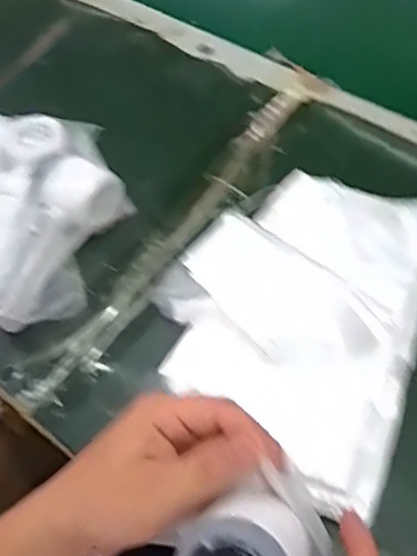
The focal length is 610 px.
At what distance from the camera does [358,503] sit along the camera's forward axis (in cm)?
41.4

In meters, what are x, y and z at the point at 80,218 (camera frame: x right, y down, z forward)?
(-0.115, -0.055, 0.539)

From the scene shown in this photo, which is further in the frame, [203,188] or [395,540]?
[203,188]

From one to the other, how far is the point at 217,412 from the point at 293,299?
149mm

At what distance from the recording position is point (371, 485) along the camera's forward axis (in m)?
0.422

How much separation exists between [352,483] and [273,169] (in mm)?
291

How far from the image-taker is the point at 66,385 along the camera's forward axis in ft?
1.669

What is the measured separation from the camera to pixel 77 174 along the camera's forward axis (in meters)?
0.540

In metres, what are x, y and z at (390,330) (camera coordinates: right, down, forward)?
(0.129, 0.036, 0.441)

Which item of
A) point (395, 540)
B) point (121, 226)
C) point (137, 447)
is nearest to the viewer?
point (137, 447)

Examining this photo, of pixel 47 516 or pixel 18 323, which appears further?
pixel 18 323

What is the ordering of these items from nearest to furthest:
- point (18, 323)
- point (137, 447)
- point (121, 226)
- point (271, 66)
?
point (137, 447) < point (18, 323) < point (121, 226) < point (271, 66)

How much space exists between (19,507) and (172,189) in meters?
0.324

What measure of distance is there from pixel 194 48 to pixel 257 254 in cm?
33.7

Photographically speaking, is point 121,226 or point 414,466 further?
point 121,226

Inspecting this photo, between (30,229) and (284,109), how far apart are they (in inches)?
11.26

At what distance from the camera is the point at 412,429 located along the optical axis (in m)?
0.510

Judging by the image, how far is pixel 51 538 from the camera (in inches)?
13.08

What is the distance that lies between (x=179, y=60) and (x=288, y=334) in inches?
14.78

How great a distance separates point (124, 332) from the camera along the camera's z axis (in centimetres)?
52.0

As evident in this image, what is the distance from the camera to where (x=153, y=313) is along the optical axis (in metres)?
0.521

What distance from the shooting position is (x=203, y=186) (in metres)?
0.579

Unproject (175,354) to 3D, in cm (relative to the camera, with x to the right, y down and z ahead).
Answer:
(-2.6, 5.7, 47.5)
